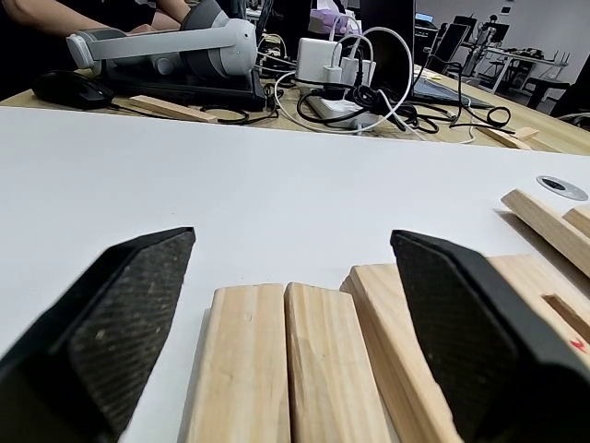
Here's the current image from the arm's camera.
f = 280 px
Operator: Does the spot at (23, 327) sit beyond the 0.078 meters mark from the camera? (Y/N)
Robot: Y
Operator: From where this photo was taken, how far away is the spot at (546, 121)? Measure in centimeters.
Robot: 72 centimeters
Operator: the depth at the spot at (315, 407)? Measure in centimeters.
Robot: 10 centimeters
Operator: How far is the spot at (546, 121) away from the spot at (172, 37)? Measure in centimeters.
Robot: 89 centimeters
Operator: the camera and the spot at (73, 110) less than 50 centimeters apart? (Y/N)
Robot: Y
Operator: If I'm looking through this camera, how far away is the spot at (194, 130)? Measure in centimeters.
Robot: 34 centimeters
